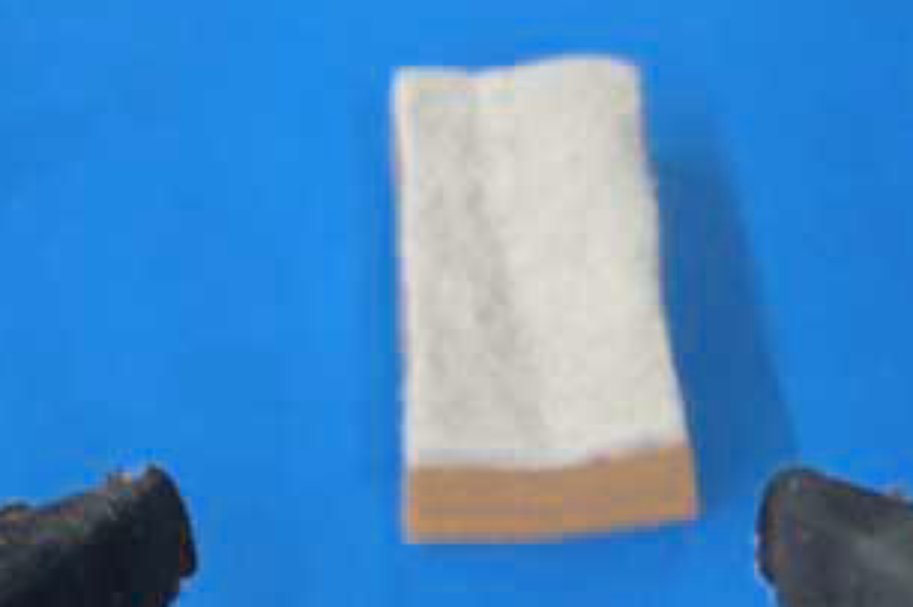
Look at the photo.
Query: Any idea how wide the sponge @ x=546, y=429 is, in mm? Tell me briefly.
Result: The sponge @ x=546, y=429 is approximately 52 mm in width.
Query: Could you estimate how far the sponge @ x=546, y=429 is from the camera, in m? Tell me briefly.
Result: Relative to the camera, the sponge @ x=546, y=429 sits at a depth of 0.372 m.
